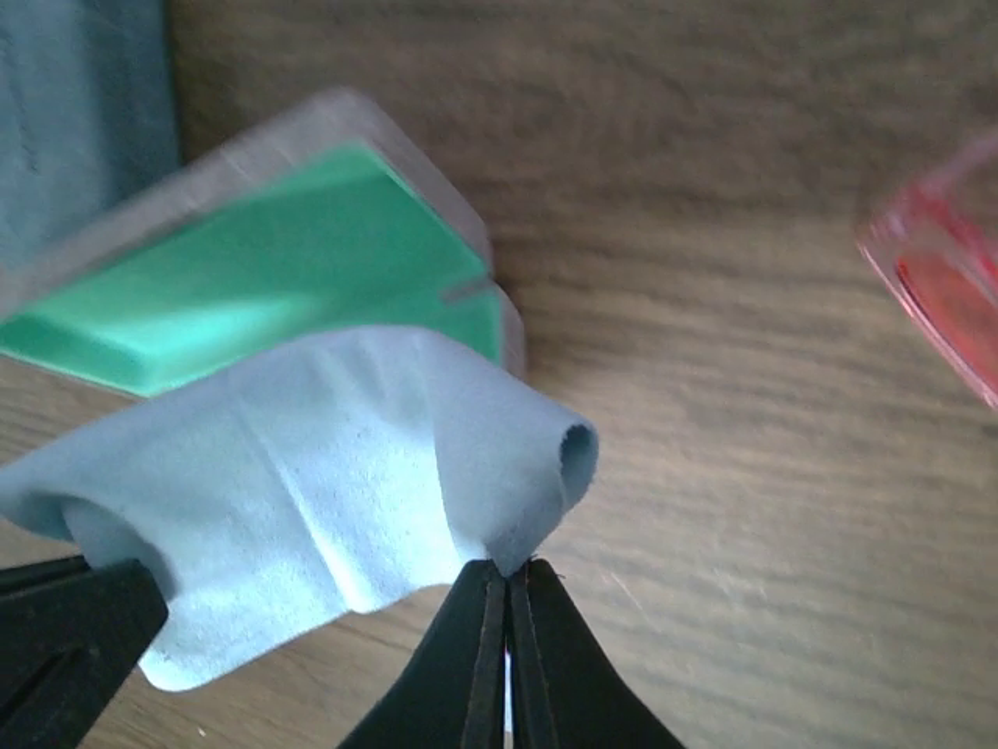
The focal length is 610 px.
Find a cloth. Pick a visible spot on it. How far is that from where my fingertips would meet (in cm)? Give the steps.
Where the fingertips would meet: at (506, 594), depth: about 9.5 cm
Cloth: at (328, 476), depth: about 12.7 cm
Forward = object depth - fingertip depth = 12.7 - 9.5 = 3.2 cm
Right of the fingertips: about -3.7 cm
Down from the fingertips: about -1.3 cm
Total distance = sqrt(forward^2 + right^2 + down^2) = sqrt(3.2^2 + (-3.7)^2 + (-1.3)^2) = 5.1 cm
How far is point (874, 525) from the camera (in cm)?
16.6
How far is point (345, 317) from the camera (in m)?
0.203
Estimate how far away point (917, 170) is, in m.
0.146
